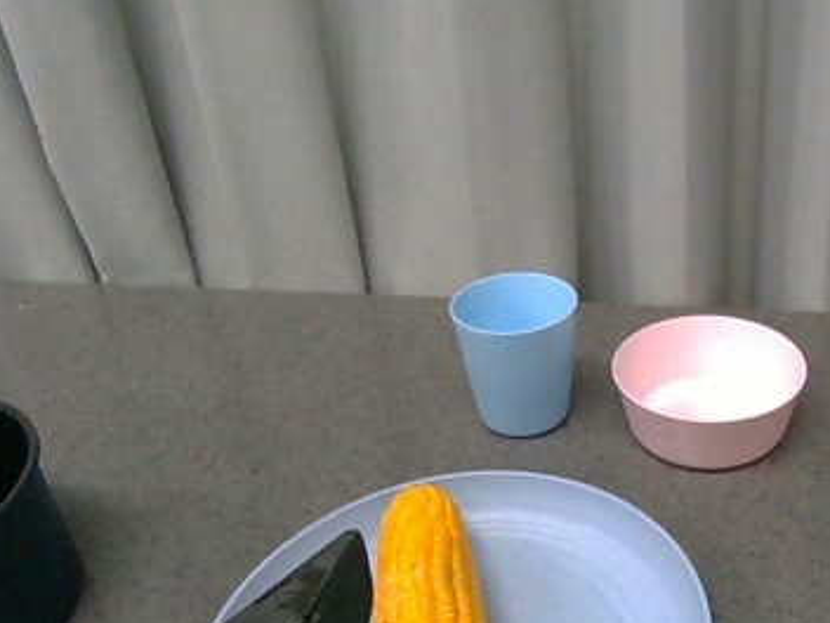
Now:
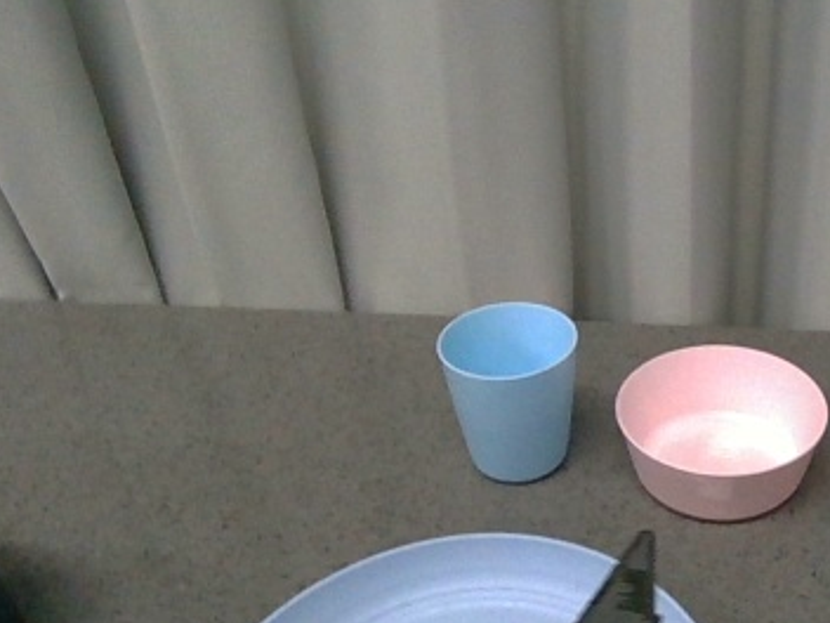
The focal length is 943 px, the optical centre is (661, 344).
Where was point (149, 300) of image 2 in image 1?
[186, 283]
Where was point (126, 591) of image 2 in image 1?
[164, 524]
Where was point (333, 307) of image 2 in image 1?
[355, 290]
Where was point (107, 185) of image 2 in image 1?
[150, 174]
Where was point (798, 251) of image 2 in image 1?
[787, 237]
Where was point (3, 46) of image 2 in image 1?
[63, 44]
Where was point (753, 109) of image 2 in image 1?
[744, 104]
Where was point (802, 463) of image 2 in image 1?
[783, 417]
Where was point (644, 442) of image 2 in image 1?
[639, 397]
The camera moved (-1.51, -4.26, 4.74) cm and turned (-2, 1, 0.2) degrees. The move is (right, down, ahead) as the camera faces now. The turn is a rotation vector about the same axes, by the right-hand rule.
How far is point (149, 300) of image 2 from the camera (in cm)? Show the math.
Same point in image 1: (186, 283)
Lens distortion: small
Without the rotation = (186, 283) rotated by (2, -1, -0.2) degrees = (164, 251)
Shift in y = 251 - 300 = -49 px
Pixels from centre = 251 - 344 = -93 px
Depth = (focal length * move down - pixels from centre * move ahead) / shift = (943 * (-4.26) - (-93) * 4.74) / (-49) = (-4017.18 - (-440.82)) / (-49) = -3576.36 / (-49) = 73.0 cm
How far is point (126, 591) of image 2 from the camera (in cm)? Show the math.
Same point in image 1: (164, 524)
Lens distortion: small
Without the rotation = (164, 524) rotated by (2, -1, -0.2) degrees = (146, 493)
Shift in y = 493 - 591 = -98 px
Pixels from centre = 493 - 344 = 149 px
Depth = (focal length * move down - pixels from centre * move ahead) / shift = (943 * (-4.26) - 149 * 4.74) / (-98) = (-4017.18 - 706.26) / (-98) = -4723.44 / (-98) = 48.2 cm
